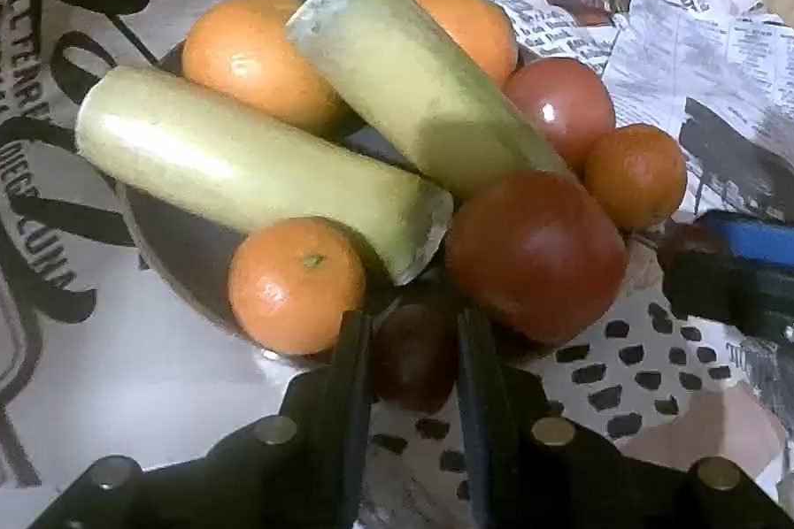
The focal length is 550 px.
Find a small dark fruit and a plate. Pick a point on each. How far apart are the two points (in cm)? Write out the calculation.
Small dark fruit: pixel (415, 357), depth ≈ 11.1 cm
Plate: pixel (170, 229), depth ≈ 15.4 cm
Offset in the image plane ≈ 7.8 cm
Depth offset = 15.4 - 11.1 = 4.3 cm
Total distance = sqrt(offset in the image plane^2 + depth offset^2) = sqrt(7.8^2 + 4.3^2) = 8.9 cm
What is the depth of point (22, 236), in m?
0.15
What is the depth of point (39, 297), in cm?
14.4
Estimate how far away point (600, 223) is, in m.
0.14
